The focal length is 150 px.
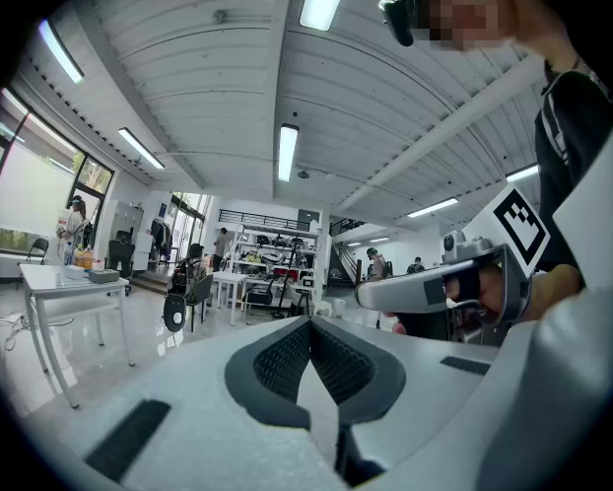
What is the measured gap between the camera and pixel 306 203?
4.030m

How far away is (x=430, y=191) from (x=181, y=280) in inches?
183.36

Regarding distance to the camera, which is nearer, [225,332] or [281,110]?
[281,110]

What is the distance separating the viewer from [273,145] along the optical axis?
189.0cm

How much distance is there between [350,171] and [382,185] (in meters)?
0.841

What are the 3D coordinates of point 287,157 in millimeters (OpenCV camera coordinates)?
(-263, -1201, 1832)

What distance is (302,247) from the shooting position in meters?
3.332

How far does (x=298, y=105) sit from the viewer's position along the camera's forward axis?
52.75 inches

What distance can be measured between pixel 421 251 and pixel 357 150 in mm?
4426

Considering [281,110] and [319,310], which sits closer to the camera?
[281,110]

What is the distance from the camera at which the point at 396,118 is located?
1.266m

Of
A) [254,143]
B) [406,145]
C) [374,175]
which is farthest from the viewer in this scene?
[374,175]

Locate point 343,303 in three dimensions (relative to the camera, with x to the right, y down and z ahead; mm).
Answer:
(797, 1253, 3058)

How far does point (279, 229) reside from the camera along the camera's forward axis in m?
3.284

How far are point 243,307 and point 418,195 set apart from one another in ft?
15.073

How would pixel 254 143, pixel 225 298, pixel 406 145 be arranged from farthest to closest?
pixel 225 298 → pixel 254 143 → pixel 406 145

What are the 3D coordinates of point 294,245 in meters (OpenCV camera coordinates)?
(-0.266, 0.010, 3.185)

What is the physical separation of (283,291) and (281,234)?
140.9 centimetres

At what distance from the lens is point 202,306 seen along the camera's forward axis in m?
1.944

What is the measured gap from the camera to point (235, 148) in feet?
6.953

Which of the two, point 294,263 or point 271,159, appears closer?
point 271,159

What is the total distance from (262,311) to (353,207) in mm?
3637

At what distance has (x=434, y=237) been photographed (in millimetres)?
4056
